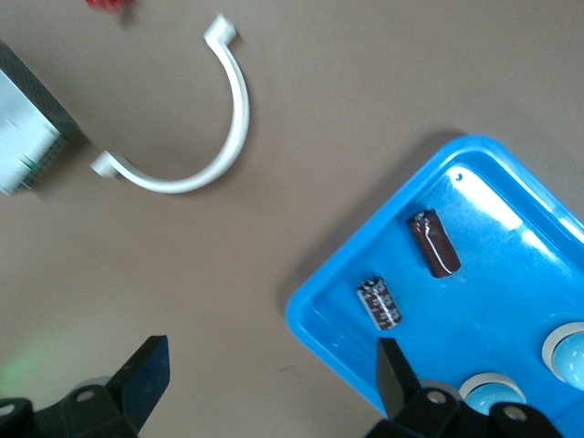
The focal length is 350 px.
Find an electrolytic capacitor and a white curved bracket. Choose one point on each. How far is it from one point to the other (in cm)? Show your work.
Electrolytic capacitor: pixel (426, 228), depth ≈ 32.3 cm
White curved bracket: pixel (222, 32), depth ≈ 31.2 cm
Offset across the image ≈ 25.5 cm
Depth offset = 32.3 - 31.2 = 1.1 cm
Total distance = √(offset across the image² + depth offset²) = √(25.5² + 1.1²) = 25.5 cm
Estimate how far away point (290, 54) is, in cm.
33.1
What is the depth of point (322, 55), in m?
0.327
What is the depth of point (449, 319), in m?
0.370
